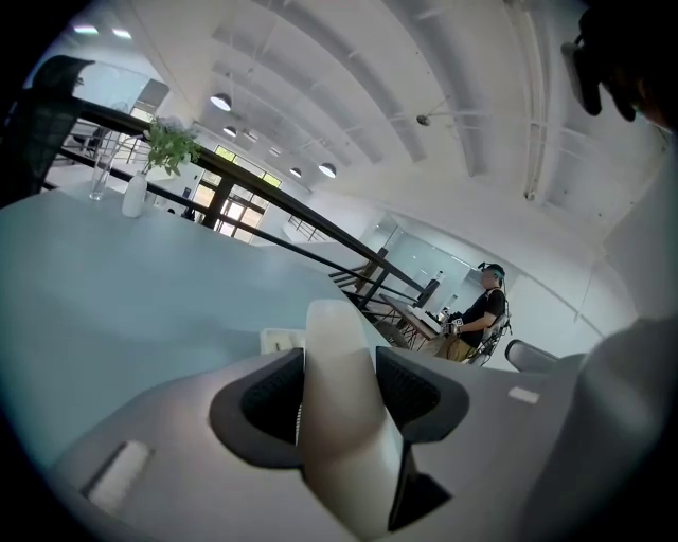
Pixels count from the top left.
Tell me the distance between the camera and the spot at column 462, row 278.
3.65 m.
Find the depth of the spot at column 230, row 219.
0.65 m.
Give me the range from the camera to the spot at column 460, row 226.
2.43 m.
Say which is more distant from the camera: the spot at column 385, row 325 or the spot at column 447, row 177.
The spot at column 447, row 177.
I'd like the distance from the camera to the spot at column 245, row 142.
4.32 m.
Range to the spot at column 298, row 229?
6.26 m.
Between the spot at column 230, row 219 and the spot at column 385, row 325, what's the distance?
1.10 m.
